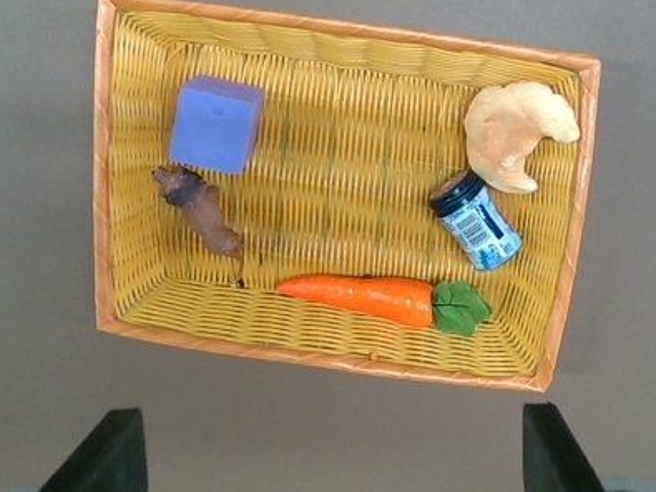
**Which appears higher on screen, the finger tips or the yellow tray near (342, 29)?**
the yellow tray near (342, 29)

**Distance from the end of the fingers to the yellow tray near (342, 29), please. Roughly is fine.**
about 37cm

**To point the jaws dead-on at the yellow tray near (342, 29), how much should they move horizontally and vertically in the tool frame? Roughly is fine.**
1cm left / 14cm up

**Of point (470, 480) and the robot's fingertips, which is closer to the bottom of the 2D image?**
point (470, 480)

